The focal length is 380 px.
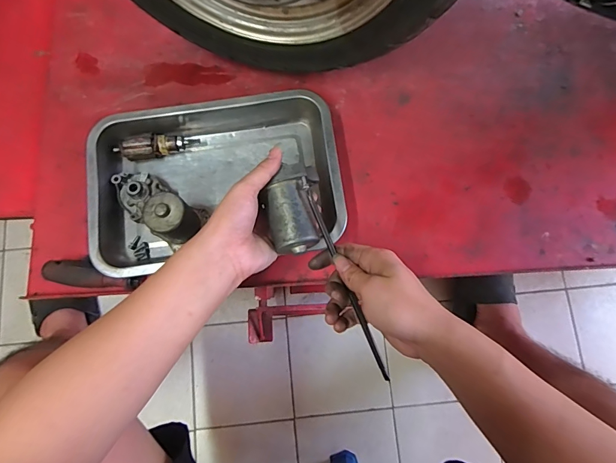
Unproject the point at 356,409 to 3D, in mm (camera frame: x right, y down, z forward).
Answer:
(97, 358, 774)

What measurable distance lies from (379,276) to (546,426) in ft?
0.530

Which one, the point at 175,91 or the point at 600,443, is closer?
the point at 600,443

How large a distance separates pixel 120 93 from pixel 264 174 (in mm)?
315

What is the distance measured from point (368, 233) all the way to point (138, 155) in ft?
1.058

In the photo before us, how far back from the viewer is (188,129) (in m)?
0.531

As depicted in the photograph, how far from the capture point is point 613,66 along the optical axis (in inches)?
21.91

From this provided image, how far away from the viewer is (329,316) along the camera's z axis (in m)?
0.388

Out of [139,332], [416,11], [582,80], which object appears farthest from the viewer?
[582,80]

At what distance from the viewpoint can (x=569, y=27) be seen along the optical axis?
57.5 cm

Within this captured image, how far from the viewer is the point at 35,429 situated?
0.279 meters

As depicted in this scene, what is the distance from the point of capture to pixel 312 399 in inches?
30.79

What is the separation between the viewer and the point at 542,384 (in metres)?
0.296

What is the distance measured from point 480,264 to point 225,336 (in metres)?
0.534

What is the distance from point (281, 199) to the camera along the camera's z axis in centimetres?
40.3

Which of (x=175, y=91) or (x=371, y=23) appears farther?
(x=175, y=91)

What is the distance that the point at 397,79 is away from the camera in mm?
554

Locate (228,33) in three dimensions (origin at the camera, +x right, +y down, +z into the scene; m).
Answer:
(-0.102, -0.252, 0.491)

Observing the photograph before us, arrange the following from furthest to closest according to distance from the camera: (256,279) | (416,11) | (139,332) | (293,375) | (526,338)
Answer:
1. (293,375)
2. (526,338)
3. (256,279)
4. (416,11)
5. (139,332)

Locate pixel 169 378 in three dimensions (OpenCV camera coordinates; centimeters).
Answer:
(-27.8, 29.6, 77.3)

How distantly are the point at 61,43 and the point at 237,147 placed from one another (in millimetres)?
320

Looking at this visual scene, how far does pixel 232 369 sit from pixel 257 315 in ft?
0.609

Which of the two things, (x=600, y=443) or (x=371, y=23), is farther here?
(x=371, y=23)
